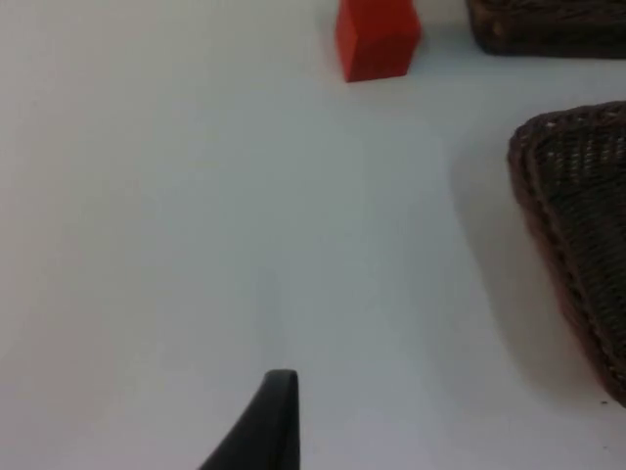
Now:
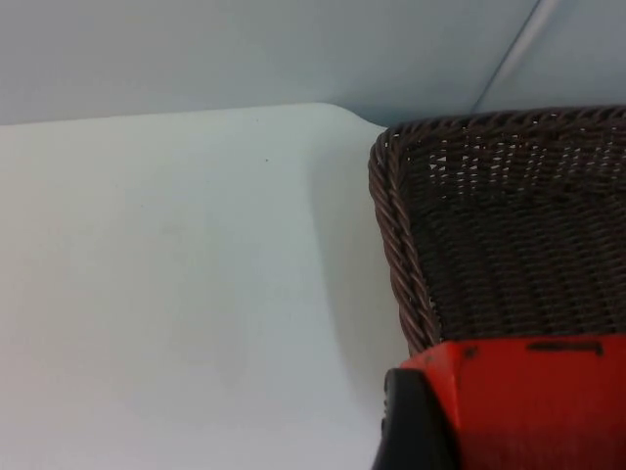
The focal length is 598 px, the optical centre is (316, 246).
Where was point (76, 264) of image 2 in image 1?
out of view
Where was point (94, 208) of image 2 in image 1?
out of view
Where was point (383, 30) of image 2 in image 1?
out of view
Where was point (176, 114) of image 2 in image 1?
out of view
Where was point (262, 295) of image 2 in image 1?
out of view
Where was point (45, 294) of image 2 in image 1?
out of view
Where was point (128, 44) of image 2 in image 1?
out of view
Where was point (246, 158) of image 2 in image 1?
out of view
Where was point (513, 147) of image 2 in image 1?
out of view
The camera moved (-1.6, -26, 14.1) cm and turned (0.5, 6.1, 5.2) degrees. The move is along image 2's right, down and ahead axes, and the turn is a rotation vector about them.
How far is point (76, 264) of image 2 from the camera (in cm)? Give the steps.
In image 1: out of view, so can't triangulate
Depth by eye ≈ 36.3 cm
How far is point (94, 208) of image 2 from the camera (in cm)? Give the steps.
In image 1: out of view, so can't triangulate
Depth by eye ≈ 38.0 cm
